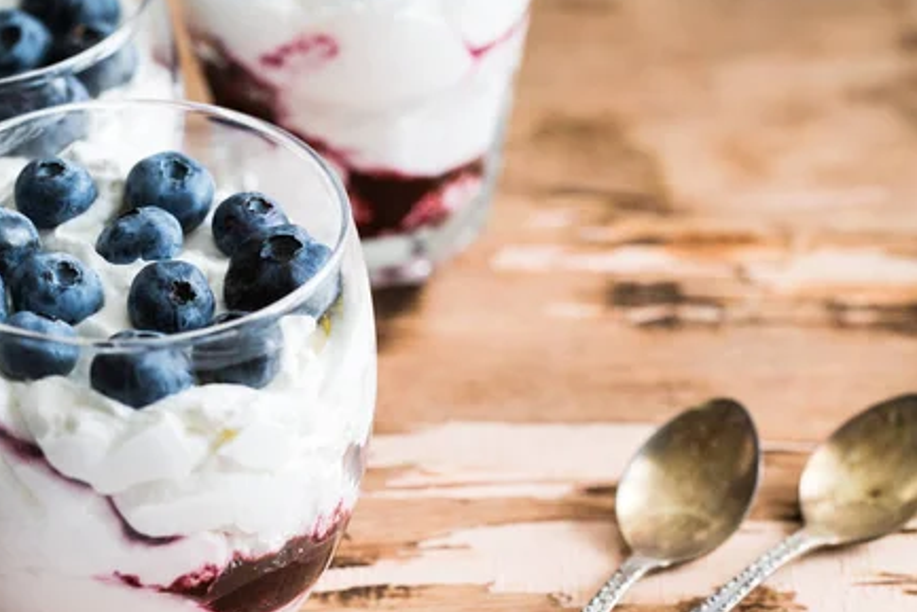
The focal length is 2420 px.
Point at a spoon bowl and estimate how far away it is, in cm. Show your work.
Pixel: (691, 483)
Opposite edges: (638, 553), (744, 409)
Span in pixels = √((744 − 638)² + (553 − 409)²) = 179 px
True span ≈ 3.3 cm
Distance from the camera = focal length × true span ÷ span in pixels = 2420 × 3.3 ÷ 179 = 44.6 cm
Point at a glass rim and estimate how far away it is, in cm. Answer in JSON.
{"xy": [119, 344], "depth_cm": 36.1}
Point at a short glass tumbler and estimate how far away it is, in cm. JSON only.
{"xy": [115, 473], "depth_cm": 36.4}
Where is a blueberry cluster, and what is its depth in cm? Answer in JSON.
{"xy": [157, 291], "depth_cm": 37.4}
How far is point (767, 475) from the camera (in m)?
0.464
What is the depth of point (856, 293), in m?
0.517
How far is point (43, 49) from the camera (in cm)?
45.6
